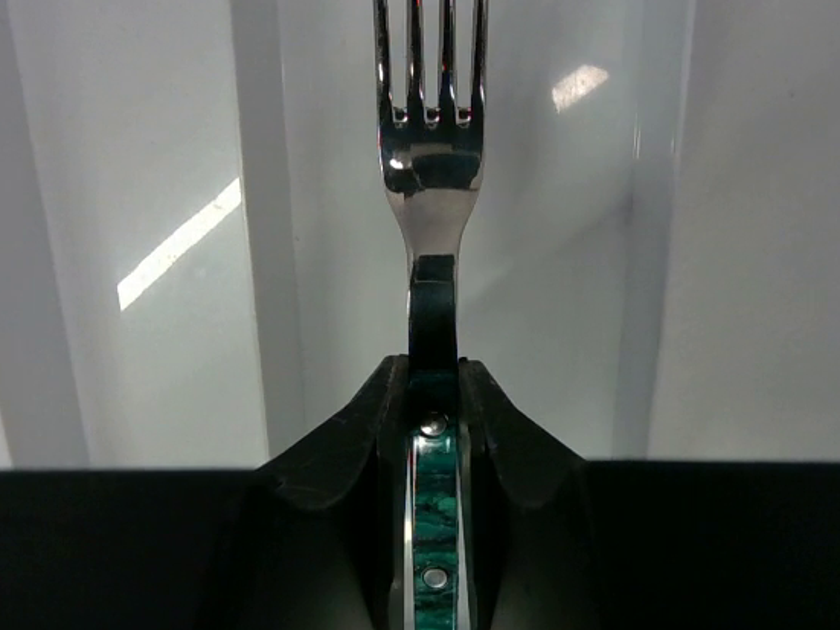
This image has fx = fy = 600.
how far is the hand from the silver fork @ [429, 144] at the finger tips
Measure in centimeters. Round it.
6 cm
